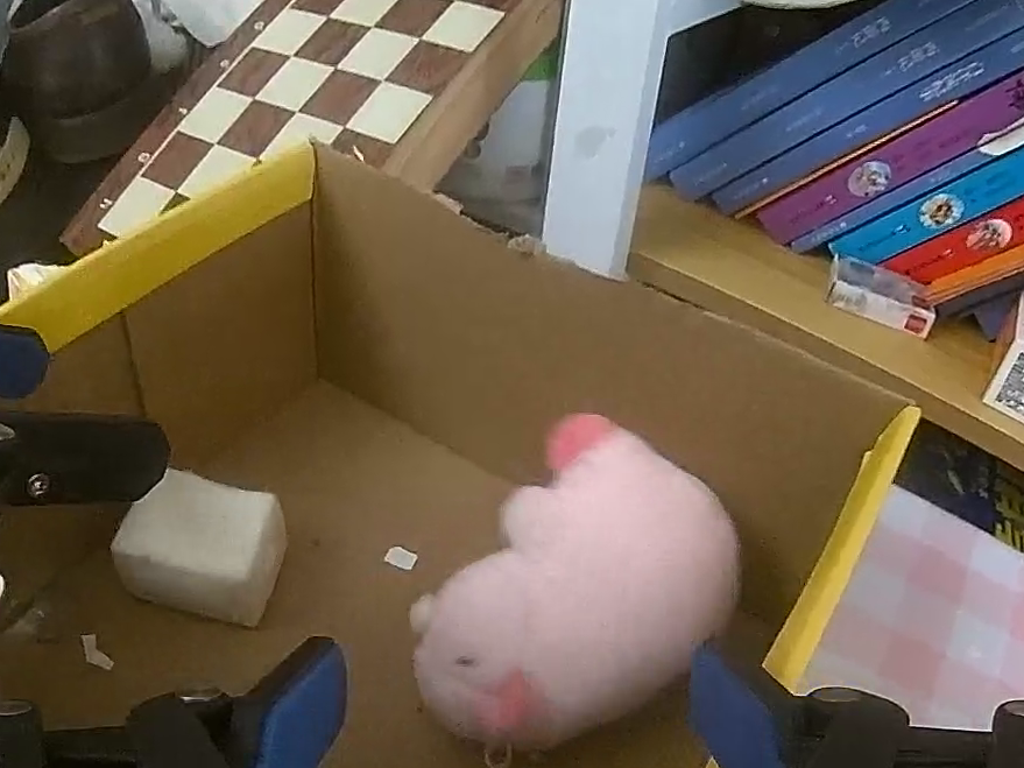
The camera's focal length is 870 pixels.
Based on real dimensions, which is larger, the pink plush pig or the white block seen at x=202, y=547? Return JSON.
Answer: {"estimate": "pink plush pig"}
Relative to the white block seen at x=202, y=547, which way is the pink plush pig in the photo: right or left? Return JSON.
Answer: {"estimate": "right"}
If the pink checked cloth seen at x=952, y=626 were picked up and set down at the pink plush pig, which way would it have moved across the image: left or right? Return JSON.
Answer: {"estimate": "left"}
